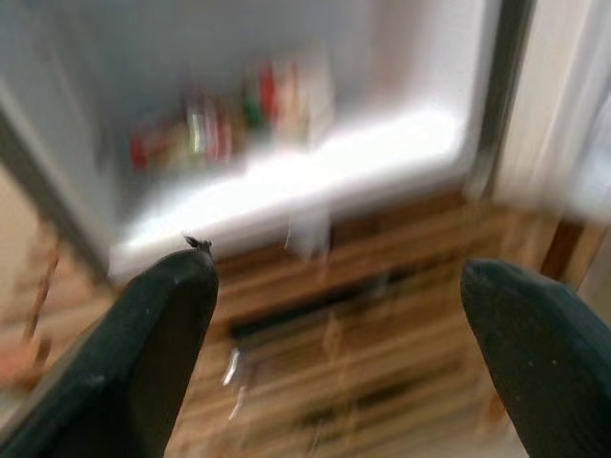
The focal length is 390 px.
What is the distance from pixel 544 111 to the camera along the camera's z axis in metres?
0.294

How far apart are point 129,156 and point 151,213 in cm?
6.6

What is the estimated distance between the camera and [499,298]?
0.084 meters

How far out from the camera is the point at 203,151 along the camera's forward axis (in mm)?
410

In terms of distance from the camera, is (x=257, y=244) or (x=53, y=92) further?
(x=257, y=244)

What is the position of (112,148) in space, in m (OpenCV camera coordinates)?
(-0.195, -0.080, 0.380)

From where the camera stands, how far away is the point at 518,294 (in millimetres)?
77

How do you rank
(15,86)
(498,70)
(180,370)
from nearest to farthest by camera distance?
1. (180,370)
2. (15,86)
3. (498,70)

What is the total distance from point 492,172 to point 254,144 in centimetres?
27.3

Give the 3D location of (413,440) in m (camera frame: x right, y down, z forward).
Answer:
(0.236, 0.478, 0.868)

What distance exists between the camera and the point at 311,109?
0.426m

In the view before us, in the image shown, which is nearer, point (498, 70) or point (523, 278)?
point (523, 278)

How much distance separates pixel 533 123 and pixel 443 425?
0.793 m

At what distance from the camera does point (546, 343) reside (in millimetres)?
70

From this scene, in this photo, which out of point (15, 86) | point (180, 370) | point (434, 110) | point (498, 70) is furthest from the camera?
point (434, 110)

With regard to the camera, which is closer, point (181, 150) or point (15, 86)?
point (15, 86)

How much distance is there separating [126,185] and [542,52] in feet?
1.251

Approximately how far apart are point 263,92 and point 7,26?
0.246 meters

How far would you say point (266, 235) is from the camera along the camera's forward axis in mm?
388

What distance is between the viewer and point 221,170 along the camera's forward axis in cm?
42.6

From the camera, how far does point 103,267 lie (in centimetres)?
36.4

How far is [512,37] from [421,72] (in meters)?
0.141

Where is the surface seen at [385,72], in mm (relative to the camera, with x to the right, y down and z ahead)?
(102, -212, 520)
